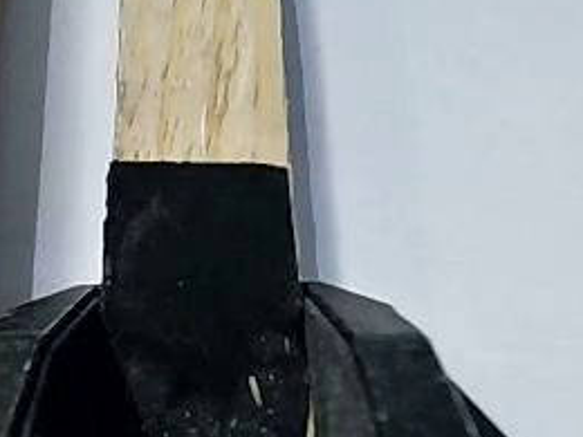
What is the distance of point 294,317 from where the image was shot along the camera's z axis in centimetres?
9.2

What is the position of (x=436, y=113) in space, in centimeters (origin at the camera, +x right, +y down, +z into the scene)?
(2.5, -1.8, 12.5)

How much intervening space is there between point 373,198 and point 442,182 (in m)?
0.012

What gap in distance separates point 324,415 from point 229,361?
0.57 inches

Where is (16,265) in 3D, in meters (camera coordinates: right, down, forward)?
(-0.044, 0.007, 0.104)

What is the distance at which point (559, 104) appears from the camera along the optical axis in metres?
0.129

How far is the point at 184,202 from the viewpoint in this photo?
0.326ft

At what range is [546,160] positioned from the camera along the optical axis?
0.123m

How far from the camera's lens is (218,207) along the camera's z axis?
0.099 metres

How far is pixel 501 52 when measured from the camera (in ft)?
0.437

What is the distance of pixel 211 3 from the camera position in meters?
0.118

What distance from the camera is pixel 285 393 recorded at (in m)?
0.087

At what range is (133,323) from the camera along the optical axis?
9.0cm

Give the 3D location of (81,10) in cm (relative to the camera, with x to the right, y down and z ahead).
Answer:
(-4.1, -4.0, 13.0)
